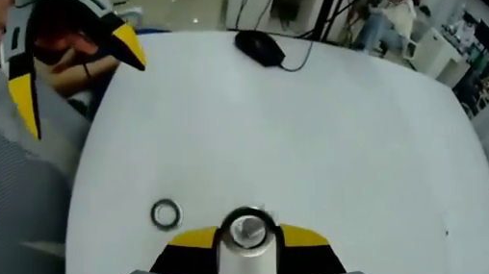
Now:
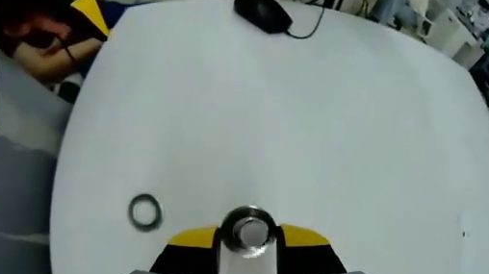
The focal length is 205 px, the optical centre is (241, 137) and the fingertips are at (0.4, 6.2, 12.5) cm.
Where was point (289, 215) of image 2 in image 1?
[287, 216]
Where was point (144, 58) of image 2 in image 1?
[160, 83]
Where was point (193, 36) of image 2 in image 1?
[201, 67]
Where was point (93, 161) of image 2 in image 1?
[114, 171]
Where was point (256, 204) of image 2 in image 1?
[258, 205]
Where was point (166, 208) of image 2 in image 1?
[184, 210]
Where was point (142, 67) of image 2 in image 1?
[159, 91]
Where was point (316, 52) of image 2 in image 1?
[307, 82]
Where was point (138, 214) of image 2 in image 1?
[159, 216]
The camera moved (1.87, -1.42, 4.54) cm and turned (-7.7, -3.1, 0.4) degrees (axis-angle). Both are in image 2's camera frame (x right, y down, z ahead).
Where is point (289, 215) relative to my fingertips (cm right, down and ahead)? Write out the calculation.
Same point in image 1: (287, 216)
Lens distortion: small
With the camera's turn undone = (287, 216) rotated by (7.7, 3.1, -0.4) degrees = (297, 186)
Disparity in y = 186 − 215 = -29 px
Pixels from centre = 186 − 137 = 49 px
Depth = (focal length × move down − pixels from centre × move ahead) ÷ disparity = (205 × (-1.42) − 49 × 4.54) ÷ (-29) = (-291.1 − 222.46) ÷ (-29) = -513.56 ÷ (-29) = 17.7 cm
Right of the camera ≈ 4.4 cm
Down from the camera ≈ 7.2 cm
Offset = (right, down, depth) − fingertips = (4.4, 7.2, 17.7) − (0.4, 6.2, 12.5) = (4.0, 1.0, 5.2) cm
Between the fingers? no
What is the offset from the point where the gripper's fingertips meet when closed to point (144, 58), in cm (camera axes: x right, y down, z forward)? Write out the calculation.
Same point in image 1: (160, 83)
Lens distortion: too large to triangulate
Depth ≈ 24.8 cm
Right of the camera ≈ -13.5 cm
Down from the camera ≈ -11.2 cm
Offset = (right, down, depth) − fingertips = (-13.5, -11.2, 24.8) − (0.4, 6.2, 12.5) = (-13.9, -17.4, 12.3) cm
Between the fingers? no
